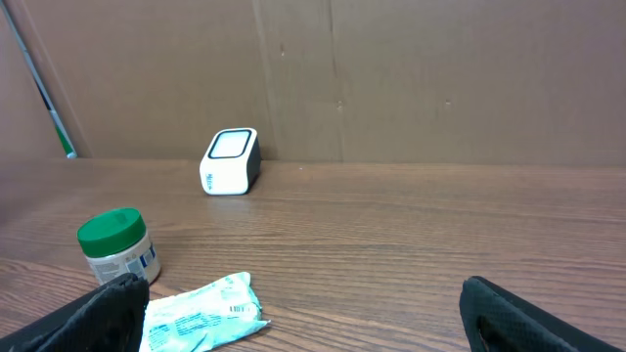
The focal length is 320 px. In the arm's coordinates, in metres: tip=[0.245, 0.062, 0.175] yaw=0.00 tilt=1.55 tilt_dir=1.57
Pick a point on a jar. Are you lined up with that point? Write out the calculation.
Jar: pixel (113, 239)
Going straight down, the gripper lands: below the image
Offset right in the image ≈ -0.226 m
Offset up in the image ≈ 0.203 m
Image right, in the arm's axes = (cos(yaw), sin(yaw)) = (cos(0.00), sin(0.00)) = (1.000, 0.000)
Image up, in the arm's axes = (-sin(yaw), cos(yaw)) = (0.000, 1.000)
Move = offset right × image right + offset up × image up = -0.226 × (1.000, 0.000) + 0.203 × (0.000, 1.000) = (-0.226, 0.203) m
Goal = tip + move = (0.245, 0.062) + (-0.226, 0.203) = (0.019, 0.265) m
Distance to move = √((-0.226)² + 0.203²) = 0.304 m
Lined up (within 0.02 m)? 0.304 ≥ 0.02, so no
